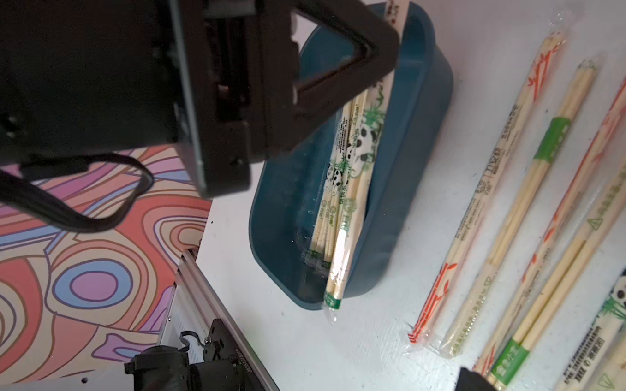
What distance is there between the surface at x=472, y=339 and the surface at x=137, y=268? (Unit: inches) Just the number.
23.2
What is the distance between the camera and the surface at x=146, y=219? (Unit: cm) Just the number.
58.4
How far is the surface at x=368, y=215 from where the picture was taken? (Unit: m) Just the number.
0.232
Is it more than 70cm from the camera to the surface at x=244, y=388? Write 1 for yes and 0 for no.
0
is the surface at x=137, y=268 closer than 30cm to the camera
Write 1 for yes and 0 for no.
0
